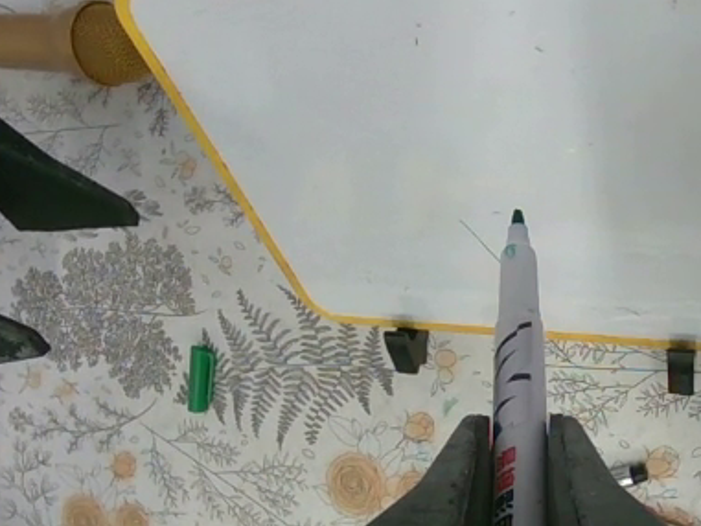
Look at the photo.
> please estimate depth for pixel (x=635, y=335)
37.5 cm
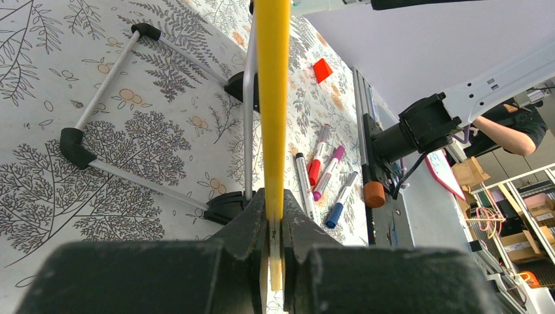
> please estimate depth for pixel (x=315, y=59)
56.9 cm
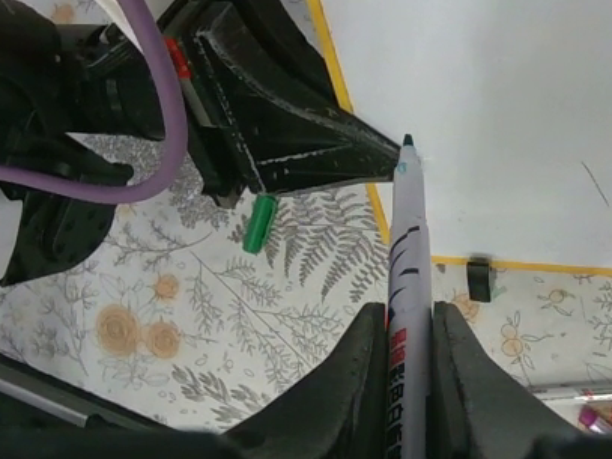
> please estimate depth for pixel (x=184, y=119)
22.6 cm
